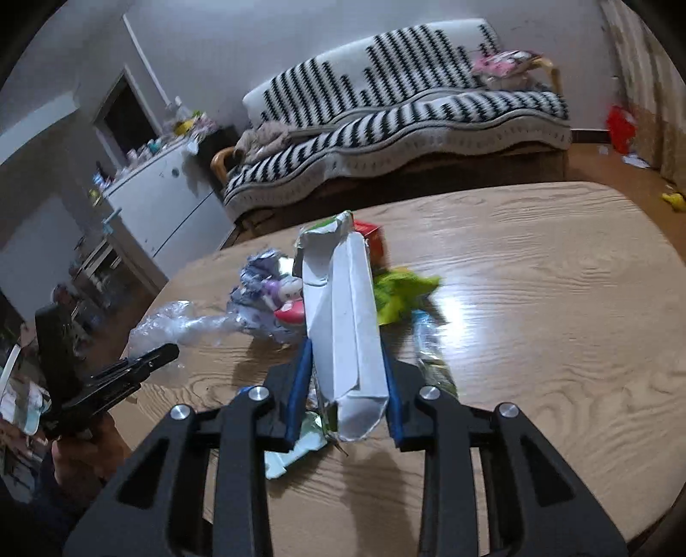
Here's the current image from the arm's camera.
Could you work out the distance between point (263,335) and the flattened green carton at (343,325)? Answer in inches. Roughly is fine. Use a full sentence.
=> The straight-line distance between point (263,335) and the flattened green carton at (343,325) is 9in.
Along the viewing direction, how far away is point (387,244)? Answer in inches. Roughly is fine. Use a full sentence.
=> From the look of it, point (387,244) is 15in from the camera.
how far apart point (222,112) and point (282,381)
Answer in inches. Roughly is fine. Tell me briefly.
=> The 3D distance between point (222,112) and point (282,381) comes to 80in.
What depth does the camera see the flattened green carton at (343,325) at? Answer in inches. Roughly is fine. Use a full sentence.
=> The flattened green carton at (343,325) is at a depth of 4in.
